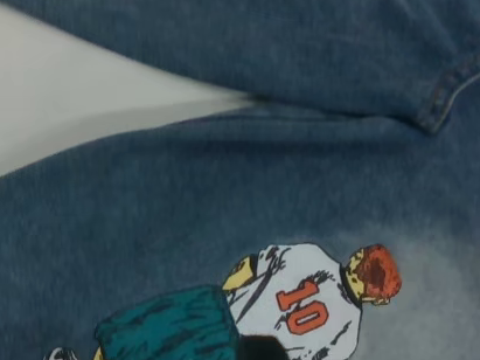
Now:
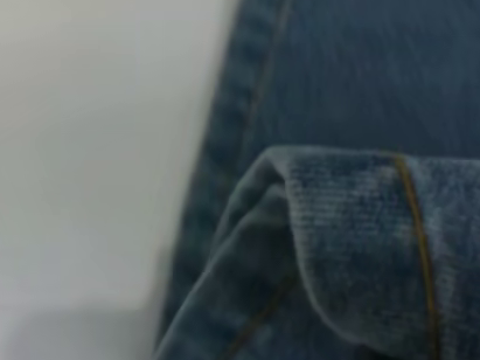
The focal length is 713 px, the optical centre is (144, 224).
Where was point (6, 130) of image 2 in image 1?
out of view
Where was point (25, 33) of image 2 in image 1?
out of view
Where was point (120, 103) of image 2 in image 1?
out of view
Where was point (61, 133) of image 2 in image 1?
out of view
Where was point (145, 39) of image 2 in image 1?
out of view
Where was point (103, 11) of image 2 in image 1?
out of view
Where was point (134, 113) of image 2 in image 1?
out of view
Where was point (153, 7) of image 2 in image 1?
out of view
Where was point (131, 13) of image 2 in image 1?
out of view
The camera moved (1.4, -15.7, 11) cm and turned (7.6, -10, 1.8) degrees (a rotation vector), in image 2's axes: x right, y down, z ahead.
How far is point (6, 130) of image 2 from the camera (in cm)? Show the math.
Same point in image 1: out of view, so can't triangulate
Depth by eye ≈ 36.9 cm
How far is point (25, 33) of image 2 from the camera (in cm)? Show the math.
Same point in image 1: out of view, so can't triangulate
Depth by eye ≈ 38.9 cm
